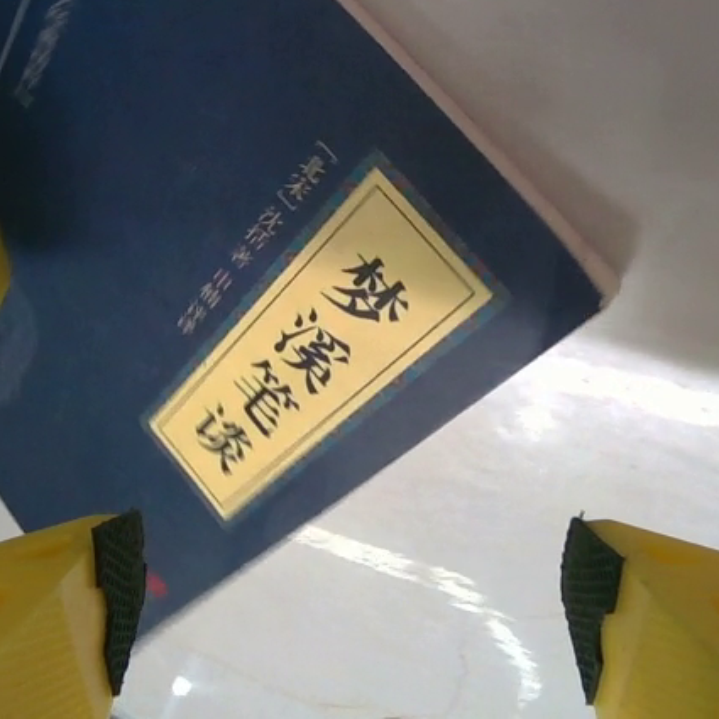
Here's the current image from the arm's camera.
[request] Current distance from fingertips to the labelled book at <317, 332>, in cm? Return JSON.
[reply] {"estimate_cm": 5.5}
